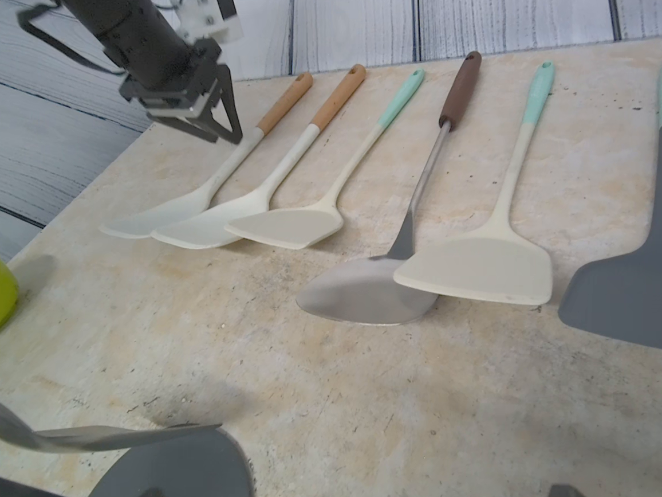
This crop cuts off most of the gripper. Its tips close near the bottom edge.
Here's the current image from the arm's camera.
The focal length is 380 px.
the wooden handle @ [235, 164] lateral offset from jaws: 16 centimeters left
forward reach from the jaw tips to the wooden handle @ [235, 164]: 42 centimeters
